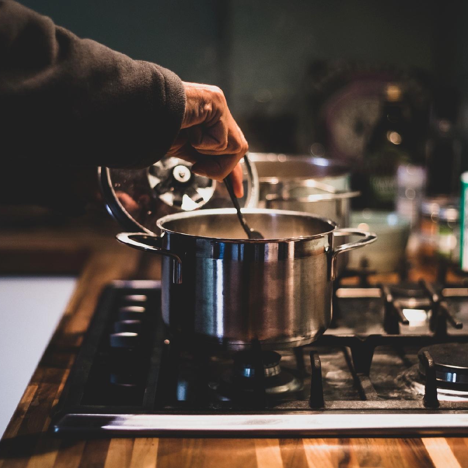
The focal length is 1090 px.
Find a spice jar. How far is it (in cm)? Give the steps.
Pixel: (448, 233)
Opposite edges: (448, 206), (450, 260)
Size in the image = sqrt((450 - 448)^2 + (260 - 206)^2) = 54 px
Real size ≈ 9.1 cm
Distance = focal length * real size / size in the image = 1090 * 9.1 / 54 = 183.7 cm
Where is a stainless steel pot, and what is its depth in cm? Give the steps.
Pixel: (248, 276)
Opposite edges: (117, 238), (332, 280)
Size in the image = sqrt((332 - 117)^2 + (280 - 238)^2) = 219 px
Real size ≈ 24.1 cm
Distance = focal length * real size / size in the image = 1090 * 24.1 / 219 = 119.9 cm
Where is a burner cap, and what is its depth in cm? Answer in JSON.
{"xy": [467, 363], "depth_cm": 128.4}
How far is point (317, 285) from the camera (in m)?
1.214
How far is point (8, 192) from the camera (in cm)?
149.6
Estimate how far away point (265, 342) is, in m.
1.192
